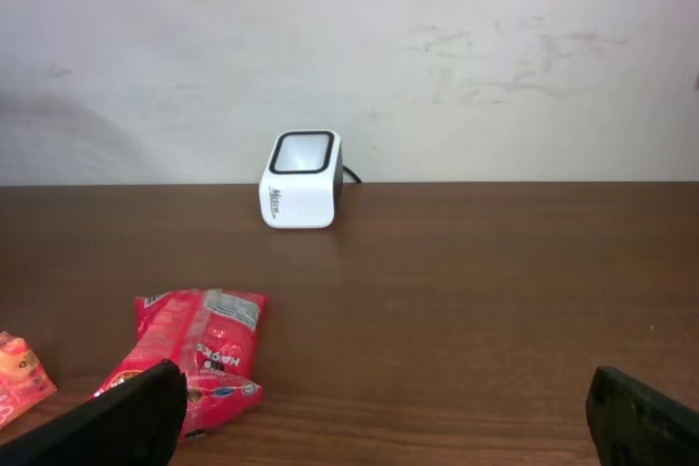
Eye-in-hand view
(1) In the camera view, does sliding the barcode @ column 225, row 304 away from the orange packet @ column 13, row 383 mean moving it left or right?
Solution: right
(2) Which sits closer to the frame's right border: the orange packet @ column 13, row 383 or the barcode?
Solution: the barcode
